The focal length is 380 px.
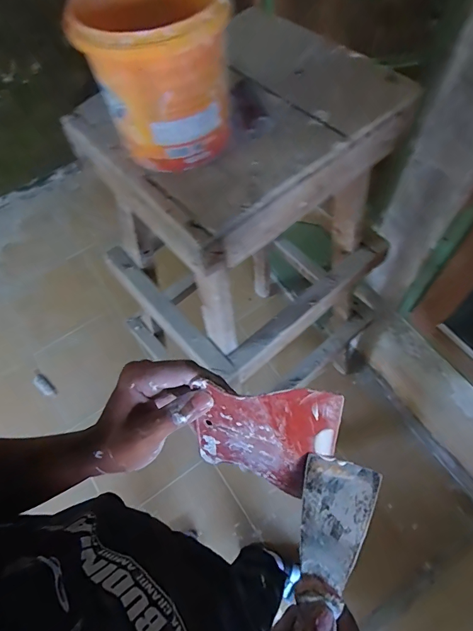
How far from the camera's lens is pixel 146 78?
1.218 ft

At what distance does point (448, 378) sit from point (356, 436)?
0.498m

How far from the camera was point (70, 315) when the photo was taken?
5.168 feet

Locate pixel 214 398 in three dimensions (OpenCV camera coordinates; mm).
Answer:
(-16, 60, 274)

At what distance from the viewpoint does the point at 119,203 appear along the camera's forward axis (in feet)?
2.258

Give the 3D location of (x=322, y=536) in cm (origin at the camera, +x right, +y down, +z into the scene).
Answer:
(6.1, 15.7, 27.0)

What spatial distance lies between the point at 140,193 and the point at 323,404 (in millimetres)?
360

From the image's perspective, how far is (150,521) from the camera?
24.52 inches

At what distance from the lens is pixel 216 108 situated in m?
0.429

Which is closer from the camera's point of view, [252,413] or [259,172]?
[252,413]

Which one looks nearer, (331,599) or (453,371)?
(331,599)

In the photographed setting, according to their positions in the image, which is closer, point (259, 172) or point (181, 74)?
point (181, 74)

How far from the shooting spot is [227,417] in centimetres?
28.3

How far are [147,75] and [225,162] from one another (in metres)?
0.138

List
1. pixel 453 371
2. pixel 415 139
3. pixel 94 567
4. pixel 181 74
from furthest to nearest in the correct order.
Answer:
pixel 453 371 → pixel 415 139 → pixel 181 74 → pixel 94 567

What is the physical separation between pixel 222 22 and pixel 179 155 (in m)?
0.141

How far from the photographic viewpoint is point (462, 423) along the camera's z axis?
121.9cm

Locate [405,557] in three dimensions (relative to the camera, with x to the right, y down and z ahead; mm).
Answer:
(549, 785, 1236)

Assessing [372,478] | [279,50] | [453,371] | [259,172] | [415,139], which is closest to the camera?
[372,478]

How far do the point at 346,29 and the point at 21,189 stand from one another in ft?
5.287

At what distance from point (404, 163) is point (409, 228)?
159 millimetres

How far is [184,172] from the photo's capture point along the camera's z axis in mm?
480

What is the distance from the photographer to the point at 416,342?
1120 millimetres
